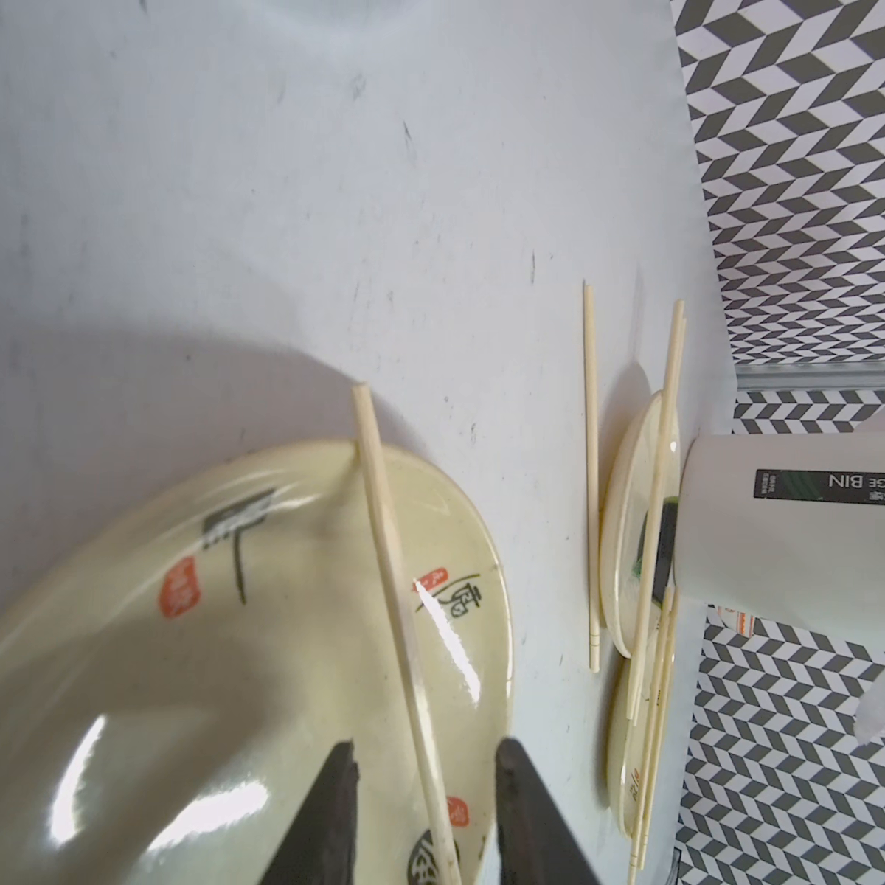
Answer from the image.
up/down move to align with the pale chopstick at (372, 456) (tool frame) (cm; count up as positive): 4
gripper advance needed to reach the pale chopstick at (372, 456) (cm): 3
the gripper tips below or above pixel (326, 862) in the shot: above
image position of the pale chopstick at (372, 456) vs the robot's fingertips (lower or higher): higher
